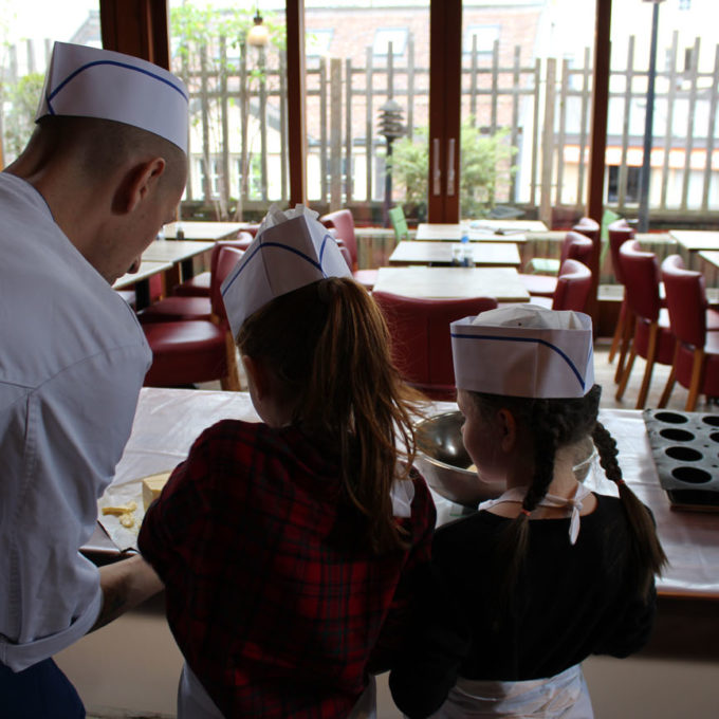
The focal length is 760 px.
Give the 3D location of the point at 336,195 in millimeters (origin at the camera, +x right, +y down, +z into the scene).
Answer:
(-170, -1232, 5730)

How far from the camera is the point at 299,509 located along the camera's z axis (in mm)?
882

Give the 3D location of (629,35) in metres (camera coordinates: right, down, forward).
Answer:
(1.79, -2.15, 5.06)

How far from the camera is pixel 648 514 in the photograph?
1036 mm

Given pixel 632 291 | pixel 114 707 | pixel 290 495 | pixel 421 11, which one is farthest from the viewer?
pixel 421 11

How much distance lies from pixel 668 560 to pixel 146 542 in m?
0.75

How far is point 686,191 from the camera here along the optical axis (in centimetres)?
531

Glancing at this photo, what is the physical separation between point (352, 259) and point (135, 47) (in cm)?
233

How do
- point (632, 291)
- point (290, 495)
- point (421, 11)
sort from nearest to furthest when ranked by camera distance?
1. point (290, 495)
2. point (632, 291)
3. point (421, 11)

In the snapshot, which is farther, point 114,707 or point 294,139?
point 294,139

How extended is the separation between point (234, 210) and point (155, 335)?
8.27 ft

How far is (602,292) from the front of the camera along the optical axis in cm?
540

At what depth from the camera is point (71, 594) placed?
88 cm

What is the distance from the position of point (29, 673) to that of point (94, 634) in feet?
2.07

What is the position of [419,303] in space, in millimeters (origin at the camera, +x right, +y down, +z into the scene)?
(178, -166, 2281)

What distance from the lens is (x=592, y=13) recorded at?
16.6ft

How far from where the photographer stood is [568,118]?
533cm

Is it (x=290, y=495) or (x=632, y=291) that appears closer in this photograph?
(x=290, y=495)

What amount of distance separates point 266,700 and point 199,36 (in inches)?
216

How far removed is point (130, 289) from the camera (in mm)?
5074

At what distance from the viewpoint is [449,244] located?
4.44 m

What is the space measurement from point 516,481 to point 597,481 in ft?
1.32

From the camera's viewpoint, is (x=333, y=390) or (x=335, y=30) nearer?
(x=333, y=390)
